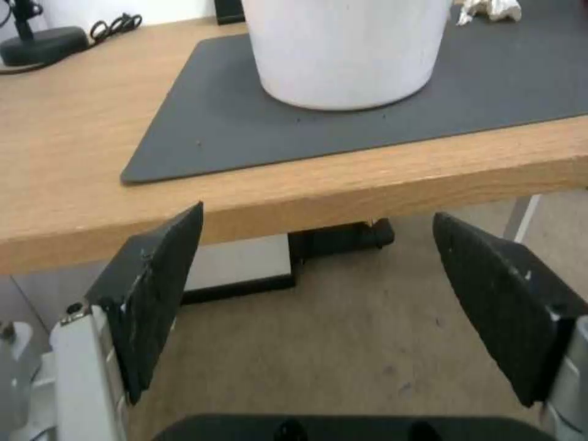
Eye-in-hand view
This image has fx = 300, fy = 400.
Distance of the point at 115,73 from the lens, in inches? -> I'd say 17.1 in.
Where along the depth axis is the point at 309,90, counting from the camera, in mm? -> Its depth is about 256 mm.
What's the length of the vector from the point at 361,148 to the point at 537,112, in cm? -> approx 14.5 cm
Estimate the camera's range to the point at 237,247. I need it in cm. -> Somewhere near 108.0 cm.
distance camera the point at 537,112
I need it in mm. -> Roughly 235 mm from the viewpoint.
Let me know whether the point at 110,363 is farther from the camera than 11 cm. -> Nope
